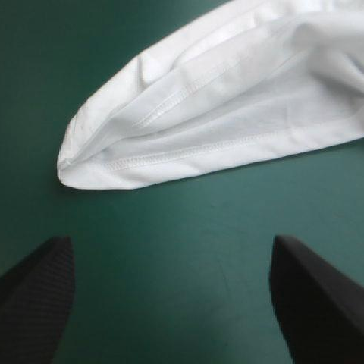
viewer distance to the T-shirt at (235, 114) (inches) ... 9.7
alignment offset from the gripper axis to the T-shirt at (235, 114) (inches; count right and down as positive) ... +1.6, -0.6
